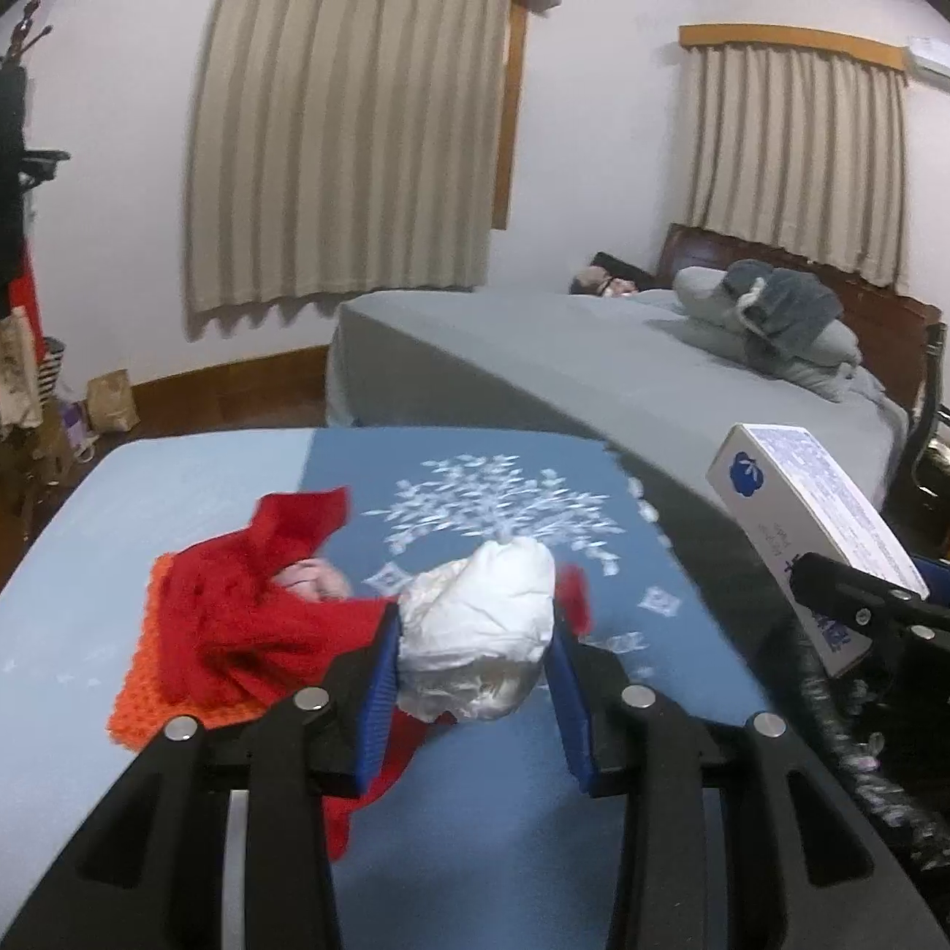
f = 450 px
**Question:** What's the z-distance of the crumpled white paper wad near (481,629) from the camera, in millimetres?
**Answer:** Approx. 98mm.

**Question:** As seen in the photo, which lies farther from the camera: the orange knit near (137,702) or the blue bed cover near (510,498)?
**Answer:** The blue bed cover.

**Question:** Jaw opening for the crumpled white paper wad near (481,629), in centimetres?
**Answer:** Approx. 3.6cm.

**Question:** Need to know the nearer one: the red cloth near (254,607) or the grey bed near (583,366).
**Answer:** The red cloth.

